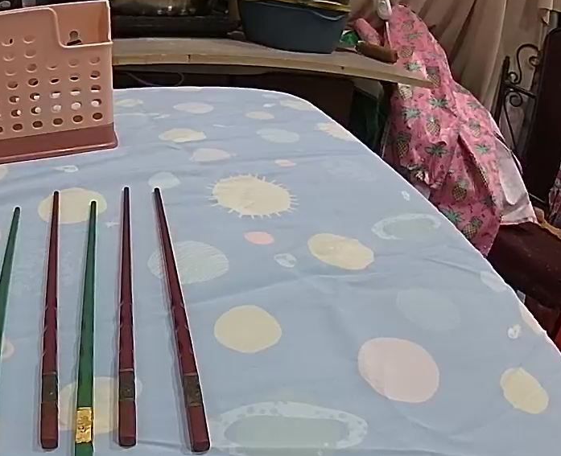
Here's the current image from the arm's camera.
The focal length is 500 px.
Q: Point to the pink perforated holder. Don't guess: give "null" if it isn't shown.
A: (19, 87)
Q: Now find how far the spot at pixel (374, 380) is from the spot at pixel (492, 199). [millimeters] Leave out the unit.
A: 949
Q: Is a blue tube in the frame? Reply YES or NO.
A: NO
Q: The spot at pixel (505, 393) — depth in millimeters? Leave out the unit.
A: 251
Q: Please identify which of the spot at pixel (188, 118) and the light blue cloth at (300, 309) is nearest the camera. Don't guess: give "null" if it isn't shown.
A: light blue cloth at (300, 309)
